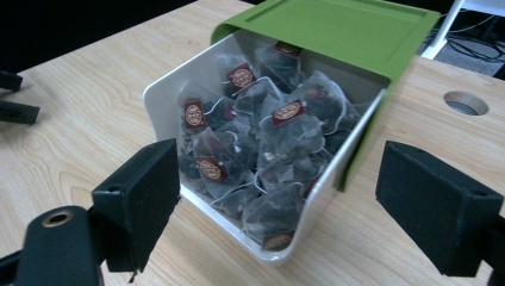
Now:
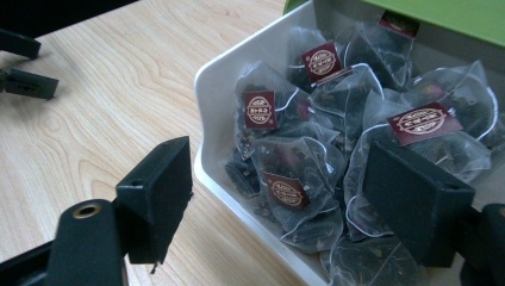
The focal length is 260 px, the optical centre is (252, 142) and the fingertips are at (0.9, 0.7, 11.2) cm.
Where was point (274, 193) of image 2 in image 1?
[203, 171]
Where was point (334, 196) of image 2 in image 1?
[251, 173]
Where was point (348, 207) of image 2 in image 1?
[256, 177]
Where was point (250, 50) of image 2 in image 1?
[188, 72]
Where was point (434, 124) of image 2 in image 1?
[292, 112]
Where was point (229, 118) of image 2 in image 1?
[175, 124]
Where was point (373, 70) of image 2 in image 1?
[273, 81]
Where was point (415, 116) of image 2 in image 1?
[285, 108]
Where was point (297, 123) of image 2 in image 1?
[224, 123]
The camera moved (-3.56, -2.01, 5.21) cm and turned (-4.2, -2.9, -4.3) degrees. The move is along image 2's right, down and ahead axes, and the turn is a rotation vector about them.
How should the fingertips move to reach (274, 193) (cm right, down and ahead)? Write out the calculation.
In image 1: (203, 171)
Lens distortion: small
Without the rotation = (203, 171) rotated by (4.2, 2.9, 4.3) degrees = (215, 148)
Shift in x = 215 - 274 = -59 px
Pixels from centre = 215 - 252 = -37 px
Depth = (focal length * move right - pixels from centre * move ahead) / shift = (260 * (-3.56) - (-37) * 5.21) / (-59) = (-925.6 - (-192.77)) / (-59) = -732.83 / (-59) = 12.4 cm
Right of the camera = (x - centre x) * depth / focal length = (274 - 252) * 12.4 / 260 = 1.0 cm
Down from the camera = (y - centre y) * depth / focal length = (193 - 142) * 12.4 / 260 = 2.4 cm
From the fingertips = (right, down, depth) - fingertips = (1.0, 2.4, 12.4) - (0.9, 0.7, 11.2) = (0.1, 1.7, 1.2) cm
Between the fingers? no
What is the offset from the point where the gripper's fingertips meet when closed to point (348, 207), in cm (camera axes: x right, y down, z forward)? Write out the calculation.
In image 1: (256, 177)
Lens distortion: small
Without the rotation = (256, 177) rotated by (4.2, 2.9, 4.3) degrees = (267, 159)
Shift in x = 267 - 348 = -81 px
Pixels from centre = 267 - 252 = 15 px
Depth = (focal length * move right - pixels from centre * move ahead) / shift = (260 * (-3.56) - 15 * 5.21) / (-81) = (-925.6 - 78.15) / (-81) = -1003.75 / (-81) = 12.4 cm
Right of the camera = (x - centre x) * depth / focal length = (348 - 252) * 12.4 / 260 = 4.6 cm
Down from the camera = (y - centre y) * depth / focal length = (207 - 142) * 12.4 / 260 = 3.1 cm
From the fingertips = (right, down, depth) - fingertips = (4.6, 3.1, 12.4) - (0.9, 0.7, 11.2) = (3.7, 2.4, 1.2) cm
Between the fingers? no
